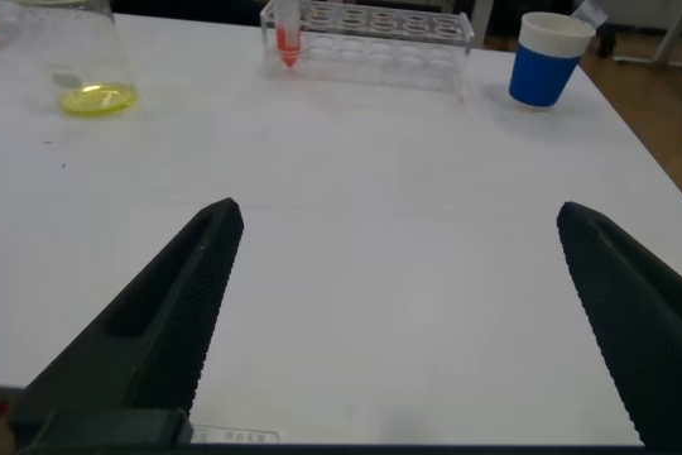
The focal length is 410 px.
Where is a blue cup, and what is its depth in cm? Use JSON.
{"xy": [556, 36], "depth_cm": 42.1}
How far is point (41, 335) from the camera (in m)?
0.234
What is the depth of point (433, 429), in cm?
21.6
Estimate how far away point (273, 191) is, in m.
0.345
